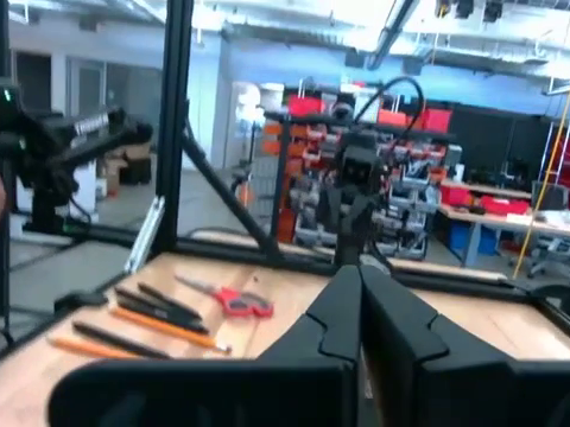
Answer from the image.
**Question:** Give an estimate of the distance between the spot at pixel (439, 83) and the spot at pixel (258, 169).
(A) 7.73 m
(B) 4.41 m
(C) 13.53 m
(D) 2.52 m
**Answer:** D

**Question:** Give an estimate of the distance between the spot at pixel (501, 81) and the spot at pixel (80, 29).
(A) 4.36 m
(B) 18.40 m
(C) 8.95 m
**Answer:** A

**Question:** Give an estimate of the distance between the spot at pixel (325, 163) and the spot at pixel (96, 116).
(A) 0.78 m
(B) 1.44 m
**Answer:** B

**Question:** depth from camera for the spot at pixel (325, 163)
(A) 2.09 m
(B) 1.00 m
**Answer:** A

**Question:** the spot at pixel (258, 169) further from lens than the spot at pixel (165, 331)
(A) No
(B) Yes
**Answer:** B

**Question:** Looking at this photo, is the spot at pixel (501, 81) or the spot at pixel (96, 116) farther from where the picture was taken?
(A) the spot at pixel (501, 81)
(B) the spot at pixel (96, 116)
**Answer:** A

**Question:** From the camera's point of view, is the spot at pixel (439, 83) more than 2 m away?
(A) No
(B) Yes
**Answer:** B

**Question:** Depth estimate for the spot at pixel (80, 29), please.
(A) 1.71 m
(B) 2.63 m
(C) 6.23 m
(D) 4.05 m
**Answer:** D

